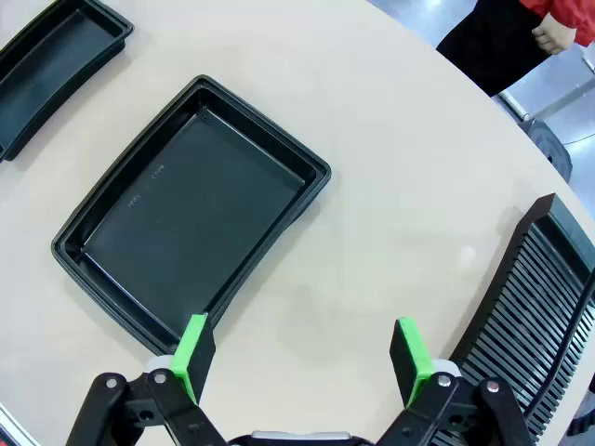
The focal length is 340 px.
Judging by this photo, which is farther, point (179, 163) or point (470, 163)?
point (470, 163)

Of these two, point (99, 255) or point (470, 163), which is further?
point (470, 163)

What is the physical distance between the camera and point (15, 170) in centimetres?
23.8

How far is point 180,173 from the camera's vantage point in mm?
262

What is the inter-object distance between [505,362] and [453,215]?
0.506 feet

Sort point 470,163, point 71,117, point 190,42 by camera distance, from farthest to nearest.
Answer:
point 470,163 > point 190,42 > point 71,117

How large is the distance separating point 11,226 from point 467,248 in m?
0.44

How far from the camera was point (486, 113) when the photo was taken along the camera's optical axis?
32.3 cm

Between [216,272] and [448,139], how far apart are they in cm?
25.7

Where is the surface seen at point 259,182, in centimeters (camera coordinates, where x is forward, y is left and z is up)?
(27.1, 3.0, 4.1)

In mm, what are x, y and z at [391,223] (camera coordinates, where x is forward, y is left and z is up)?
(283, -83, 7)

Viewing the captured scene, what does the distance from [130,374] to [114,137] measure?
0.20m

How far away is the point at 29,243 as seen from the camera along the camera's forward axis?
0.760 ft

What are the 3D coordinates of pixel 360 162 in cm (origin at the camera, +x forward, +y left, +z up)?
(28.7, -5.7, 6.2)

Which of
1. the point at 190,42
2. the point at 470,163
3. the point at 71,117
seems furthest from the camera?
the point at 470,163

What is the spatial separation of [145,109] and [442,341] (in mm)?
344

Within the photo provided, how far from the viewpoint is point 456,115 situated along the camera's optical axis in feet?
1.03

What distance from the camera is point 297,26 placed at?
0.993 feet

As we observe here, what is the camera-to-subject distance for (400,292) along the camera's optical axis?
0.28 m

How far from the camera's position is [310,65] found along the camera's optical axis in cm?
29.6

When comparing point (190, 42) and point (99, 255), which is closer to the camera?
point (99, 255)

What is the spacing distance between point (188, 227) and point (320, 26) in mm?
247

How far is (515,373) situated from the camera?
0.26 metres
